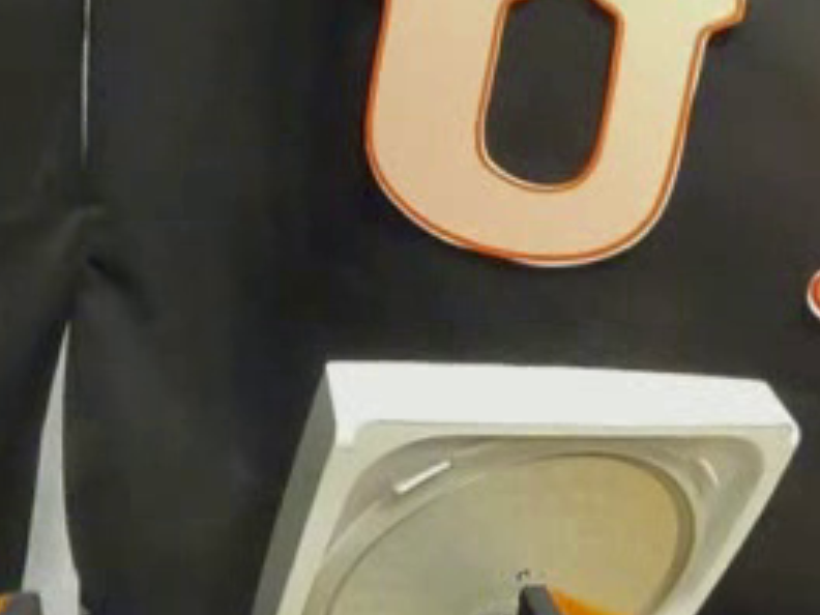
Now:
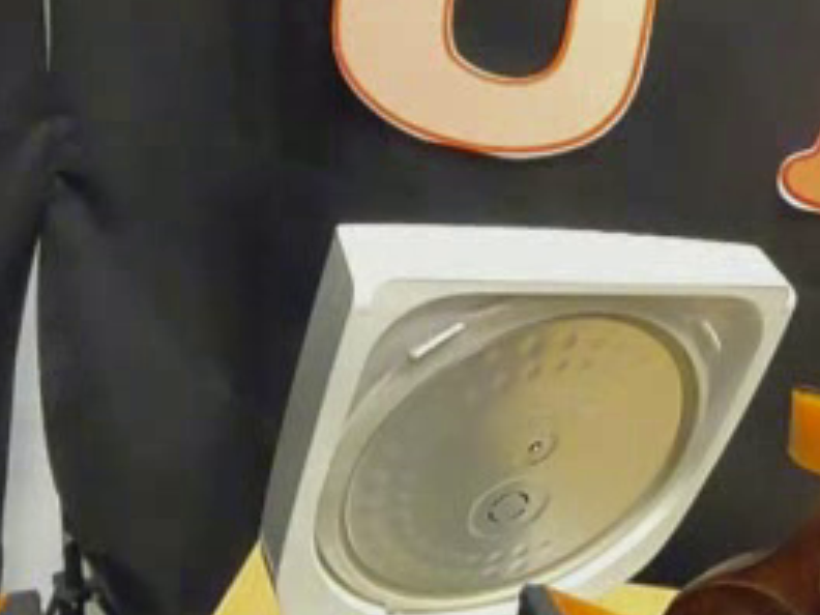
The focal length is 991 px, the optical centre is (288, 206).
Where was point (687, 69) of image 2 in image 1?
[720, 179]
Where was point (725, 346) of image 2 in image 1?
[724, 482]
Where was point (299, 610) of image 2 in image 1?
out of view
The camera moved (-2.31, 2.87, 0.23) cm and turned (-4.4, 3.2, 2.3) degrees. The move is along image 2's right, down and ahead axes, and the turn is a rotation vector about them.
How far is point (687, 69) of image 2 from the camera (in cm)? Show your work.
Same point in image 1: (720, 179)
Lens distortion: too large to triangulate
Depth by eye ≈ 76.0 cm
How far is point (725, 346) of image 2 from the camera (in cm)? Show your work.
Same point in image 1: (724, 482)
Lens distortion: too large to triangulate
Depth by eye ≈ 39.3 cm
